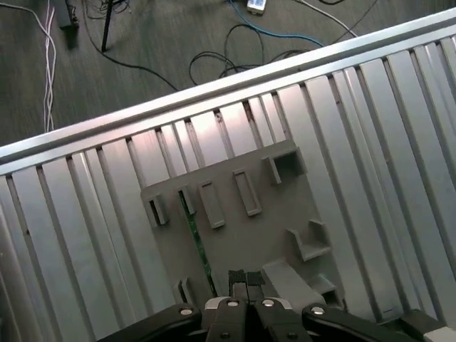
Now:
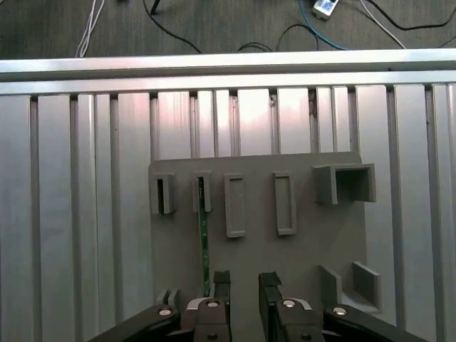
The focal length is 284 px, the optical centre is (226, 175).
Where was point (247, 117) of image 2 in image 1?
[202, 135]
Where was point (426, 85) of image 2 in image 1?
[328, 74]
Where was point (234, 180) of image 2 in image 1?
[205, 186]
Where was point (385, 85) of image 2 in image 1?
[298, 83]
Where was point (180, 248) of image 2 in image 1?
[180, 246]
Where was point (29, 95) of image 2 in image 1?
[34, 166]
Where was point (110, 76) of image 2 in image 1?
[91, 133]
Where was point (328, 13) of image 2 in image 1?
[262, 8]
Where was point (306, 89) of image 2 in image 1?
[240, 103]
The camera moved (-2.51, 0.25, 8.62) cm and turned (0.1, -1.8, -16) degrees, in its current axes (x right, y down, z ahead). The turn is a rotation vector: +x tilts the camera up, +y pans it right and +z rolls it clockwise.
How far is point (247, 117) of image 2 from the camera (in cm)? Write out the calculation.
Same point in image 1: (202, 135)
Lens distortion: small
Without the rotation = (202, 135) rotated by (-0.1, 1.8, 16) degrees = (223, 132)
Shift in x = 223 - 247 = -24 px
Pixels from centre = 223 - 226 = -3 px
Depth = (focal length * move right - pixels from centre * move ahead) / shift = (284 * (-2.51) - (-3) * 8.62) / (-24) = (-712.84 - (-25.86)) / (-24) = -686.98 / (-24) = 28.6 cm
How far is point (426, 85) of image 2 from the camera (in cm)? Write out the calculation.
Same point in image 1: (328, 74)
Lens distortion: small
Without the rotation = (328, 74) rotated by (-0.1, 1.8, 16) degrees = (362, 107)
Shift in x = 362 - 426 = -64 px
Pixels from centre = 362 - 226 = 136 px
Depth = (focal length * move right - pixels from centre * move ahead) / shift = (284 * (-2.51) - 136 * 8.62) / (-64) = (-712.84 - 1172.32) / (-64) = -1885.16 / (-64) = 29.5 cm
